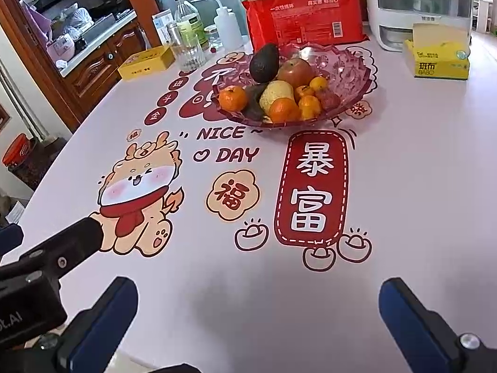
The avocado at pixel [263, 66] width (m)? Roughly is fine.
approximately 0.05 meters
Calculate the distance from the yellow tissue box at pixel [438, 51] to the apple at pixel [297, 72]. (in m) Roughly is fine.
approximately 0.31 meters
